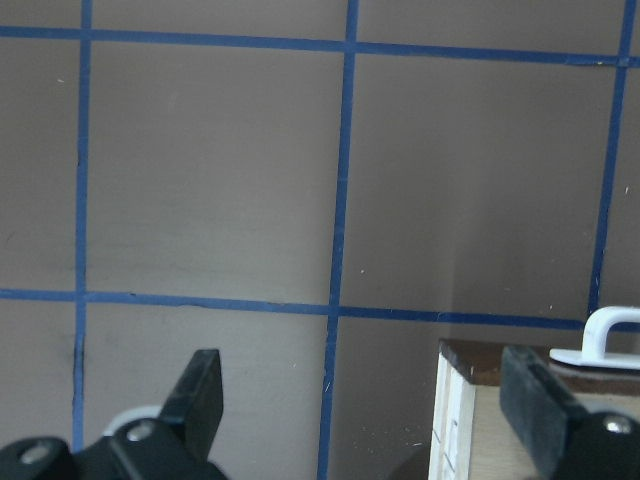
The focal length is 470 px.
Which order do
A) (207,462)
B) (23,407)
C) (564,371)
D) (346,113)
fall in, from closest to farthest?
(207,462)
(564,371)
(346,113)
(23,407)

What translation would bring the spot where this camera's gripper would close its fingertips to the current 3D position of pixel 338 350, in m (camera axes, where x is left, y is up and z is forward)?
(0.002, -0.067, 0.280)

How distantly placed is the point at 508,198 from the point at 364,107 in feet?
0.51

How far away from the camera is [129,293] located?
1.438ft

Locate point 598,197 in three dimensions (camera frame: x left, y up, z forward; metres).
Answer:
(-0.245, 0.037, 0.423)

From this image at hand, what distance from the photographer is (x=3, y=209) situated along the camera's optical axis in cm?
43.4

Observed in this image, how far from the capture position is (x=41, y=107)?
1.393 feet

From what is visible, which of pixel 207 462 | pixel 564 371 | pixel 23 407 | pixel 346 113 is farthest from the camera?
pixel 23 407

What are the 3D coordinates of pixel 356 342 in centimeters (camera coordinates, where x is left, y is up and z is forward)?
(-2.7, -9.7, 43.8)

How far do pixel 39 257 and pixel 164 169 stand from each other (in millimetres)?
146

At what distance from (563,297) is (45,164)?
1.618 ft

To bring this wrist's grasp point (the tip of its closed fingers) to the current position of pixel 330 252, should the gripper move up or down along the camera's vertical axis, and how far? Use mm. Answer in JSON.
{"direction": "up", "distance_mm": 26}

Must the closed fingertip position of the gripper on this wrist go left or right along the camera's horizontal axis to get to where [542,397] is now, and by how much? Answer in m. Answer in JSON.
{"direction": "right", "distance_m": 0.041}

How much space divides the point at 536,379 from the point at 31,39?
48.9 cm

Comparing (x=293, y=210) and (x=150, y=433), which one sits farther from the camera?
(x=293, y=210)

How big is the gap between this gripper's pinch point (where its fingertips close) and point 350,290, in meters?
0.28

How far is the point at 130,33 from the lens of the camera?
416 mm

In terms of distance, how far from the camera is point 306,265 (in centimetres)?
43.3

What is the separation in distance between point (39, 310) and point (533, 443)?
0.46 meters

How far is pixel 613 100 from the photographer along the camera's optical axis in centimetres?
41.6

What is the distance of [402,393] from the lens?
0.44m

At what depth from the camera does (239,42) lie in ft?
1.37

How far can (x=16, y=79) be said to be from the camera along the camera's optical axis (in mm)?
423

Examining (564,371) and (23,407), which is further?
(23,407)

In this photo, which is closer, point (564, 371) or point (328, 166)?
point (564, 371)

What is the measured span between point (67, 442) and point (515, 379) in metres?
0.47

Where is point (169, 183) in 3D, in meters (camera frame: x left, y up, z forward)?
(0.145, 0.051, 0.429)
